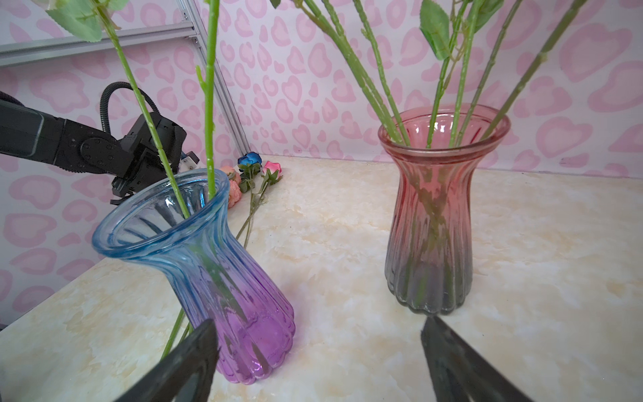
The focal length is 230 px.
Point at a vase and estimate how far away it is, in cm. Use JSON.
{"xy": [224, 289], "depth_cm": 20.2}
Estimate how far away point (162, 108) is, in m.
0.671
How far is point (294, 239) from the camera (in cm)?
44.6
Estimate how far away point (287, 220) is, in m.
0.500
